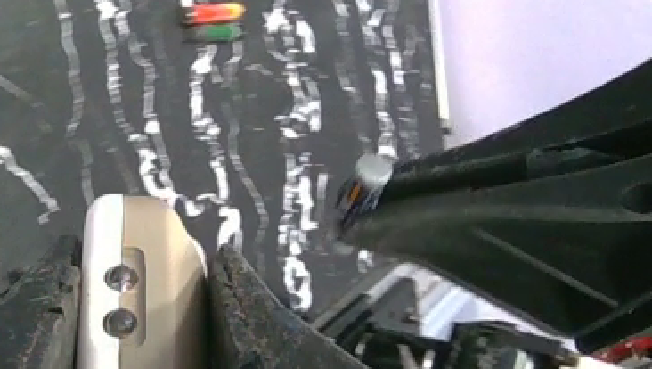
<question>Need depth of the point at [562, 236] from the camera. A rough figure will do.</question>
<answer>About 24 centimetres.</answer>
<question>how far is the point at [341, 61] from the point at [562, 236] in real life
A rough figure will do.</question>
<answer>About 37 centimetres.</answer>
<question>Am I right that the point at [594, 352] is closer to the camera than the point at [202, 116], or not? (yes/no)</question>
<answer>Yes.</answer>
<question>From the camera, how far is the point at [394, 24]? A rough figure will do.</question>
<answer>About 66 centimetres.</answer>
